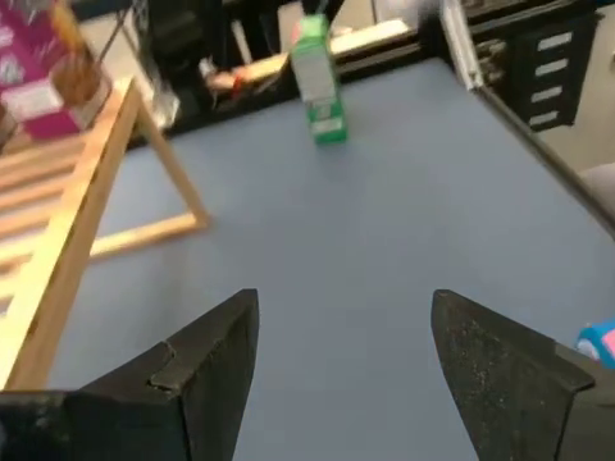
For the fingertips to be even with the pink Raisin Bran box located at (18, 39), the arm must advance 0.179 meters.
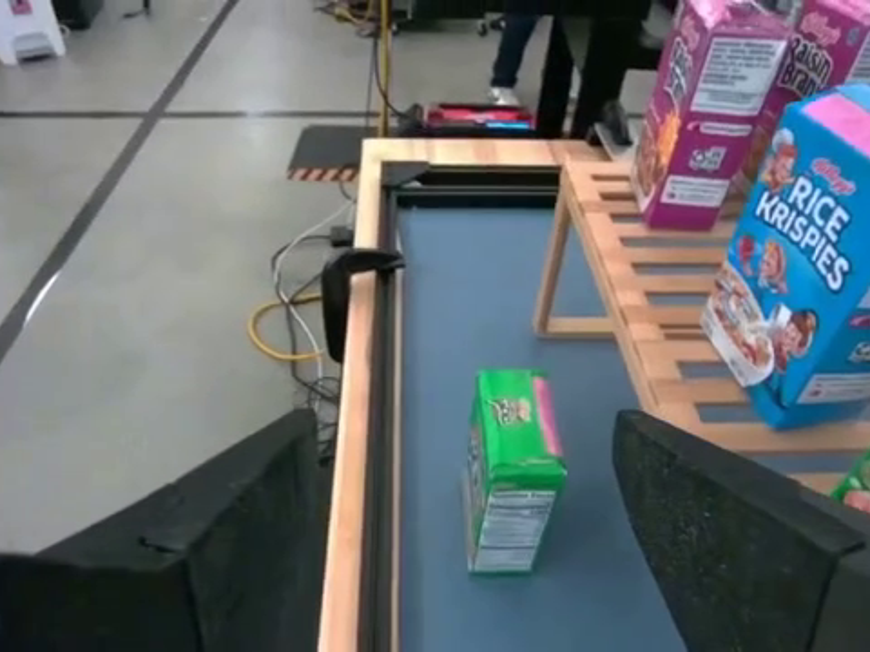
For the fingertips to be even with the pink cereal box located at (725, 46), the arm must advance 0.228 meters.
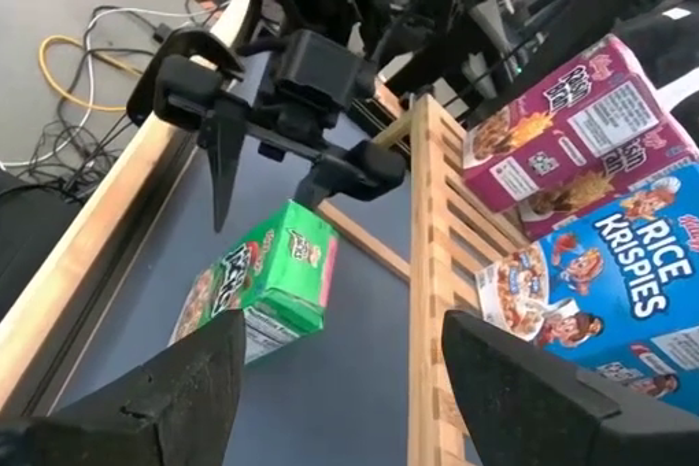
For the fingertips to be even with the blue cereal box located at (617, 293), the arm must advance 0.086 meters.
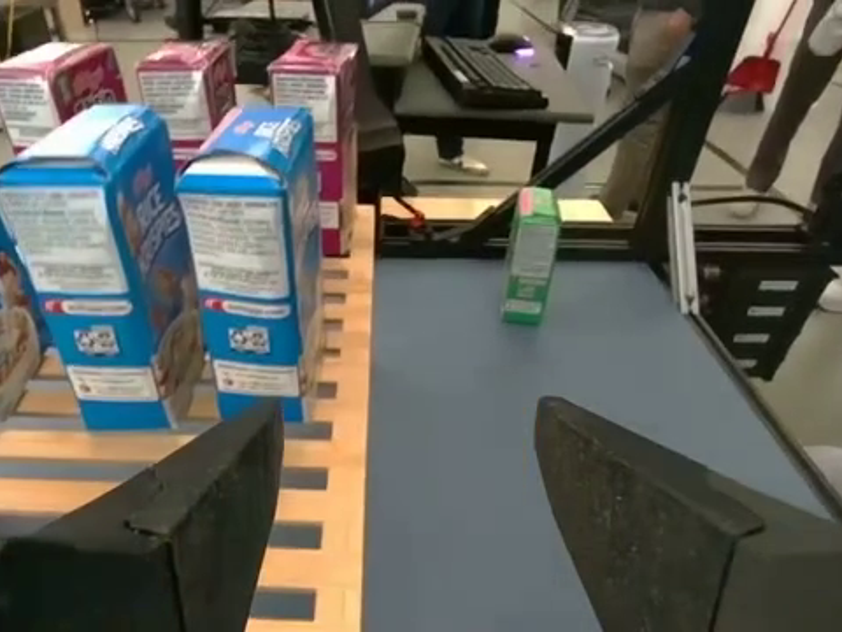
For the fingertips to be even with the pink Raisin Bran box located at (60, 78), the arm must advance 0.243 meters.
